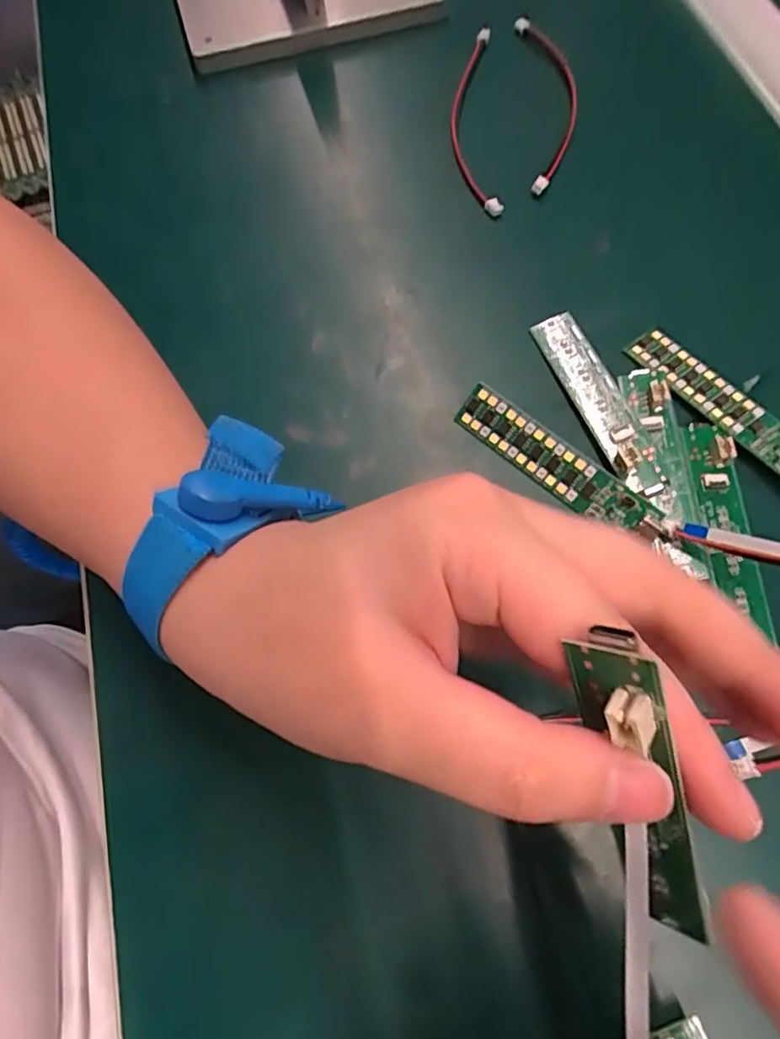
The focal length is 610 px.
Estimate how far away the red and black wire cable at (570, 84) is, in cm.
30.2
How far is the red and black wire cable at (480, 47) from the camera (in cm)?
30.0
